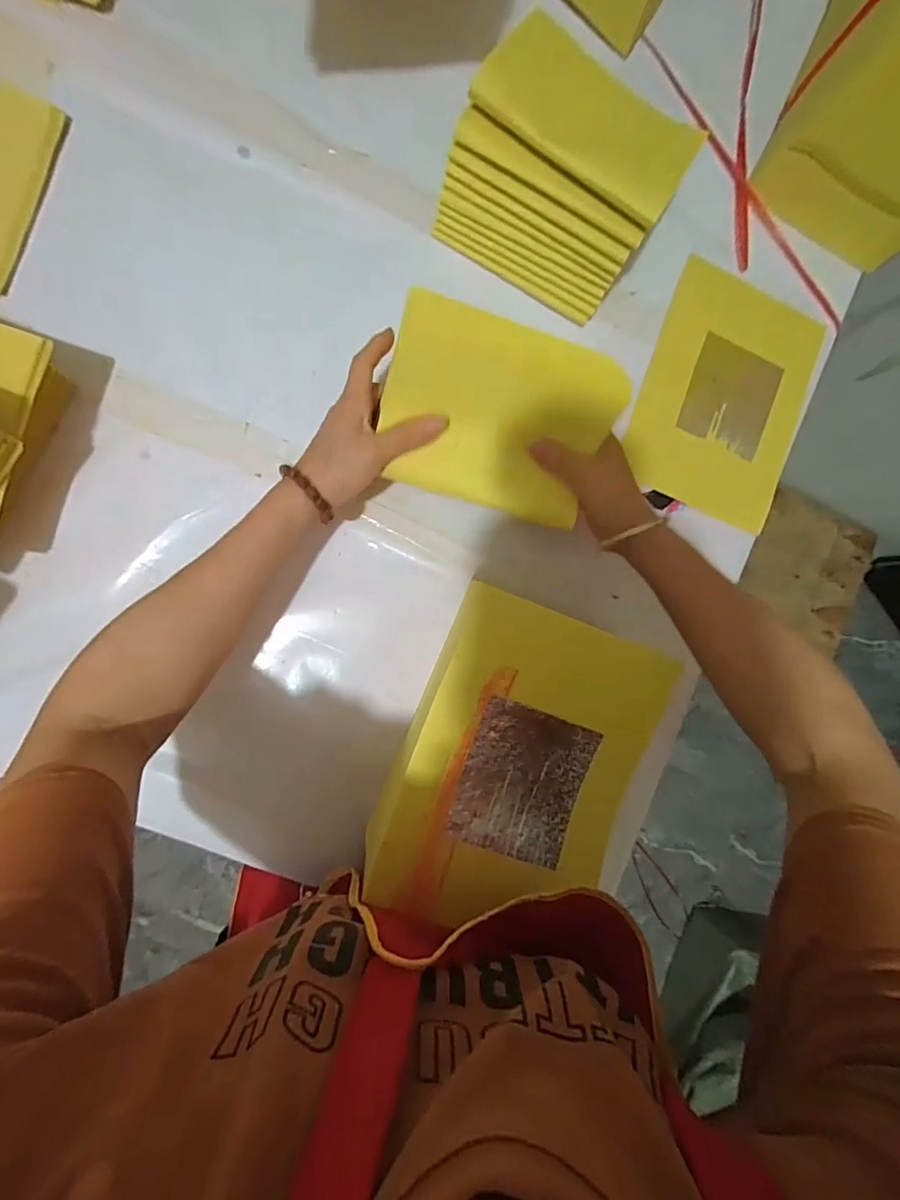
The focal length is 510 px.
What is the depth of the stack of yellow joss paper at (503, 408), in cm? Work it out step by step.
Opposite edges: (389, 363), (612, 431)
Physical size ≈ 16.7 cm
Size in pixels = √((612 − 389)² + (431 − 363)²) = 233 px
Distance = focal length × physical size / size in pixels = 510 × 16.7 / 233 = 36.6 cm
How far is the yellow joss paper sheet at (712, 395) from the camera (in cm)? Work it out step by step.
Opposite edges: (759, 290), (685, 505)
Physical size ≈ 21.8 cm
Size in pixels = √((759 − 685)² + (505 − 290)²) = 227 px
Distance = focal length × physical size / size in pixels = 510 × 21.8 / 227 = 49.0 cm
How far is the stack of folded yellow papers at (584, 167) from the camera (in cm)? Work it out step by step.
Opposite edges: (611, 73), (482, 267)
Physical size ≈ 18.7 cm
Size in pixels = √((611 − 482)² + (267 − 73)²) = 233 px
Distance = focal length × physical size / size in pixels = 510 × 18.7 / 233 = 40.9 cm
